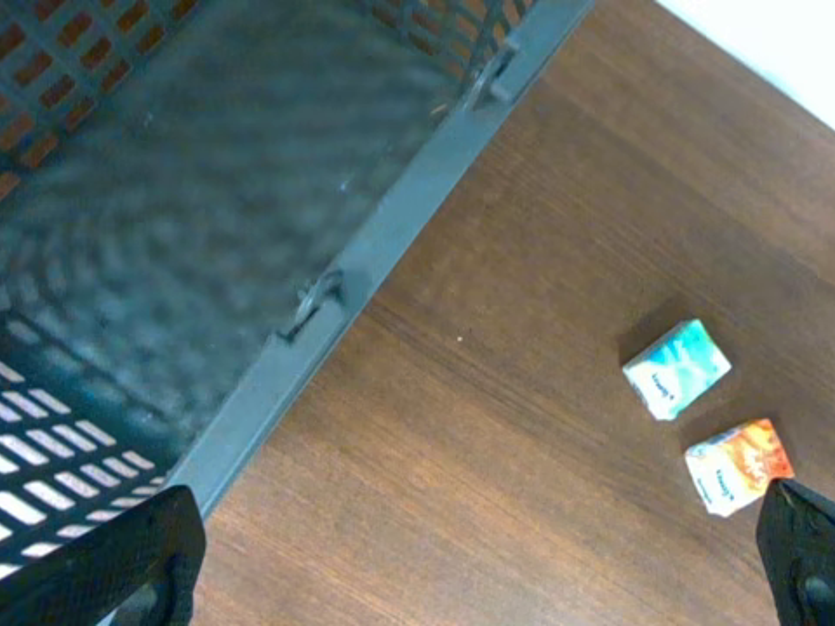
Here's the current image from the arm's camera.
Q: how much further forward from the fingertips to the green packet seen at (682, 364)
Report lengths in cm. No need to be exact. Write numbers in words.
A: thirty-three centimetres
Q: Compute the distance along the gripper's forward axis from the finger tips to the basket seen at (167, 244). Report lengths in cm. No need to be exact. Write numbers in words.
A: thirty-two centimetres
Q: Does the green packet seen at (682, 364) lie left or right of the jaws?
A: right
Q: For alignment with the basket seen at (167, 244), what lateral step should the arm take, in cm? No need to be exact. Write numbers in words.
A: left: twenty-three centimetres
